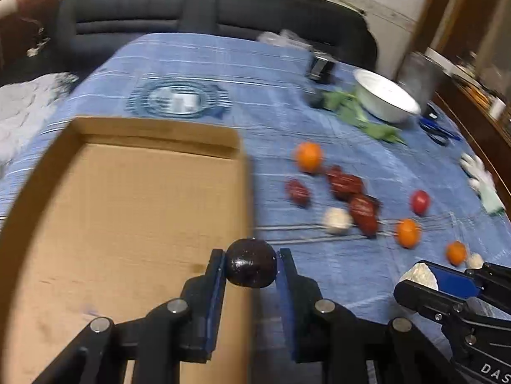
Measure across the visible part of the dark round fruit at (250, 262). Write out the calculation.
Real span ≈ 2.3 cm
Opposite edges: (250, 238), (250, 288)
Span in the image = 288 − 238 = 50 px
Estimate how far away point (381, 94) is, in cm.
46.9
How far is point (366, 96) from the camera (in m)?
0.415
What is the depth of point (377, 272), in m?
0.223
